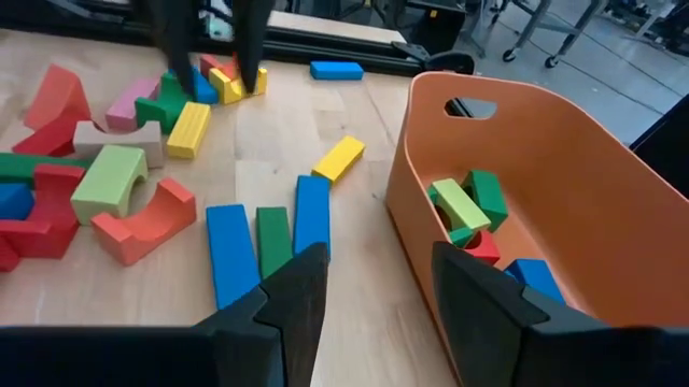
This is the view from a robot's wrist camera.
Q1. Width across the yellow block at [187, 133], please. I need it in m.
A1. ~0.027 meters

Q2. I'm wondering how far the red block at [60, 96] is from the pink block at [121, 116]. I need it in m.
A2. ~0.046 meters

Q3. Checking: how far is the pink block at [121, 116] from my camera right now? I need it in m.
A3. ~0.315 meters

